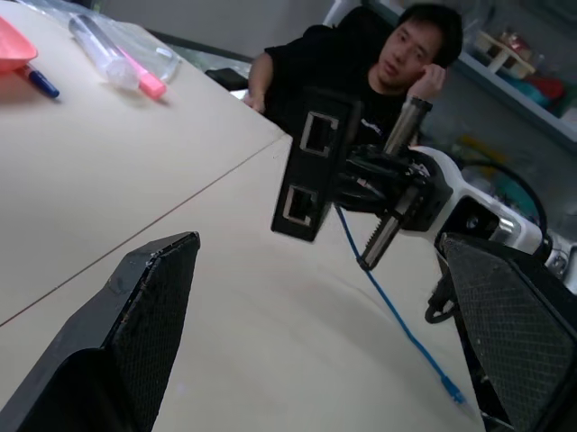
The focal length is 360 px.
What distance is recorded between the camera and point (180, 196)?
0.364 m

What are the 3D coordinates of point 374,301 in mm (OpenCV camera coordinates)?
(99, 97, 409)

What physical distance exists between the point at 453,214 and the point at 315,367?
0.164m

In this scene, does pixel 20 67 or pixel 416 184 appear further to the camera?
pixel 20 67

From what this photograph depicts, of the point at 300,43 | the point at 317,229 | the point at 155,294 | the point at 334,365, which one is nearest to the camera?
the point at 155,294

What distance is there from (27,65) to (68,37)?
0.512 feet

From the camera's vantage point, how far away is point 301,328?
12.40 inches

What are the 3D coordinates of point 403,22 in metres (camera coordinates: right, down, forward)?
(0.299, -0.509, 0.914)

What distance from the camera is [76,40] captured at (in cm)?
49.6

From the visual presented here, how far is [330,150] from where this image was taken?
172 mm

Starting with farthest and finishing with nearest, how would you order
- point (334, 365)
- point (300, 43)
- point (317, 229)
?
point (300, 43)
point (334, 365)
point (317, 229)

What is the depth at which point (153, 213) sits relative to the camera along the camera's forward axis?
1.055 feet

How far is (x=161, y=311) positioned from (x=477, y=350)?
0.237 feet

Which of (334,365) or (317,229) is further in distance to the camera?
(334,365)

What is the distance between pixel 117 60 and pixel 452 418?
0.560 meters

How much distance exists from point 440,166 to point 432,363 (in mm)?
251

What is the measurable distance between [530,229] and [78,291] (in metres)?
0.280

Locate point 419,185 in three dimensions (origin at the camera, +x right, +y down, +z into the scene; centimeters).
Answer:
(7.9, -1.9, 21.4)

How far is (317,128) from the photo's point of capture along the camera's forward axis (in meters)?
0.167

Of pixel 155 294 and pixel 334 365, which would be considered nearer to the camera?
pixel 155 294

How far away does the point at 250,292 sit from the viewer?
31.4cm

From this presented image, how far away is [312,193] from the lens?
0.185 m

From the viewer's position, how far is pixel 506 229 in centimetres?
19.5
